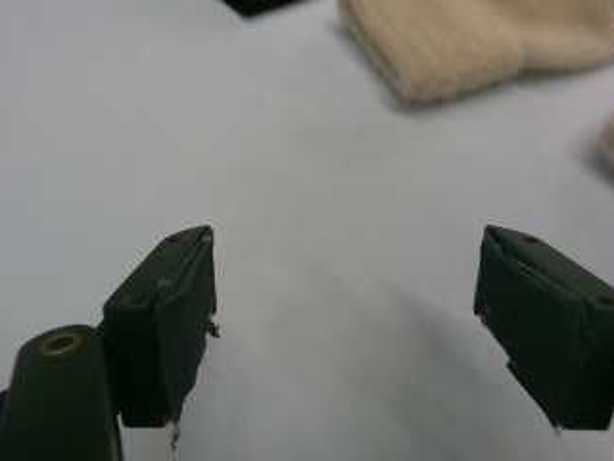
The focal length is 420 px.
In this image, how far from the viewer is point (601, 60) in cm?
17.3

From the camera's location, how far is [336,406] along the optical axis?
11.2 cm

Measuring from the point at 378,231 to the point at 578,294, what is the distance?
76 millimetres

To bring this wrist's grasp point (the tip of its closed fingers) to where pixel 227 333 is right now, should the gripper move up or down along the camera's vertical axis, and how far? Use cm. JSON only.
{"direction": "down", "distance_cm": 2.4}

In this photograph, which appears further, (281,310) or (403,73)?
(403,73)

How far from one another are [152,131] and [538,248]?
5.65 inches

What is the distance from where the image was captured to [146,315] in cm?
6.4

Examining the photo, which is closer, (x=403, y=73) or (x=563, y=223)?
(x=563, y=223)

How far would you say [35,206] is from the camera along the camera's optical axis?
0.150m

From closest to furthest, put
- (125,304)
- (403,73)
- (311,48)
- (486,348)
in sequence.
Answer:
(125,304)
(486,348)
(403,73)
(311,48)

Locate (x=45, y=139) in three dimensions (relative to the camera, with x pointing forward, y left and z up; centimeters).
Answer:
(16.7, 10.5, 3.7)

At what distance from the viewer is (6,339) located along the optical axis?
0.125 metres

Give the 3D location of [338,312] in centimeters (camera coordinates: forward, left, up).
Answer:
(12.5, -1.0, -2.4)

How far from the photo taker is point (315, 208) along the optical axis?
14.5 cm

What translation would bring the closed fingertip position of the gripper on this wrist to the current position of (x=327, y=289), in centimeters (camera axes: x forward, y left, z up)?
(1.7, 0.3, -1.2)

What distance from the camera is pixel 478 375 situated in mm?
115

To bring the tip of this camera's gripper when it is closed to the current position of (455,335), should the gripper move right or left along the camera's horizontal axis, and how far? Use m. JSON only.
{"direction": "right", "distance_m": 0.034}

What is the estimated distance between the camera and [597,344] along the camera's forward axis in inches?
2.53

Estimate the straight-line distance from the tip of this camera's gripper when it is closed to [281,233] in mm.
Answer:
34

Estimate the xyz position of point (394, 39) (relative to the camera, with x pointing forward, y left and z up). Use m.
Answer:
(0.166, -0.035, 0.077)

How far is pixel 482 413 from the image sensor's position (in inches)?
4.32

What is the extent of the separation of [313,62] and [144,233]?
0.344ft

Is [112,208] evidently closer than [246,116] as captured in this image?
Yes

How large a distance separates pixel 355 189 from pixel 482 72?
70 mm

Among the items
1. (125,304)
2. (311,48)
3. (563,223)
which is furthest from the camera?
(311,48)

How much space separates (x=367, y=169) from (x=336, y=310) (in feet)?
0.181

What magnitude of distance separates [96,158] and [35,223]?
1.29 inches
